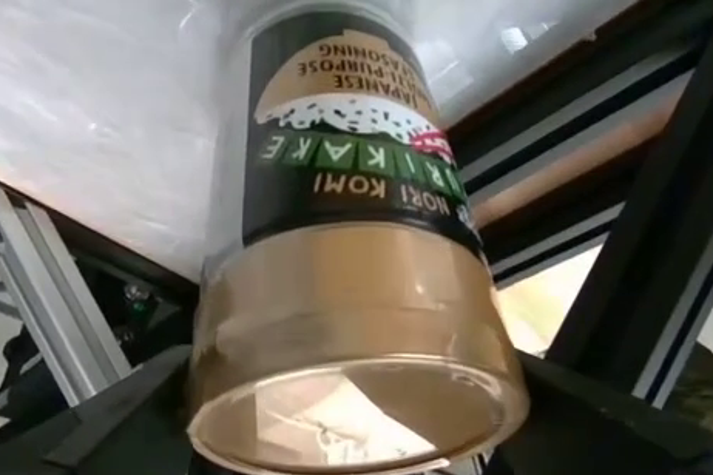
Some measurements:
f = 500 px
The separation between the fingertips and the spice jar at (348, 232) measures 1.5 inches.
